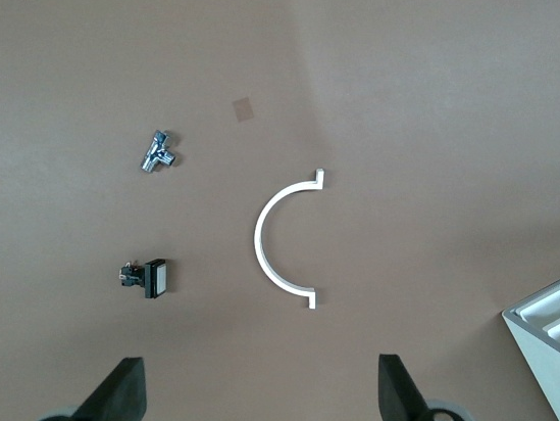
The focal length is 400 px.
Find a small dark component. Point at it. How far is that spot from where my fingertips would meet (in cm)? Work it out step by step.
Where the fingertips would meet: at (263, 363), depth ≈ 16.4 cm
Small dark component: at (148, 276), depth ≈ 54.8 cm
Forward = object depth - fingertip depth = 54.8 - 16.4 = 38.4 cm
Right of the fingertips ≈ -18.5 cm
Down from the fingertips ≈ 2.4 cm
Total distance = √(forward² + right² + down²) = √(38.4² + (-18.5)² + 2.4²) = 42.7 cm
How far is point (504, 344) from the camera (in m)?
0.60
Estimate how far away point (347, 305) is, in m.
0.59
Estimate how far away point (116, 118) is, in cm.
55.3
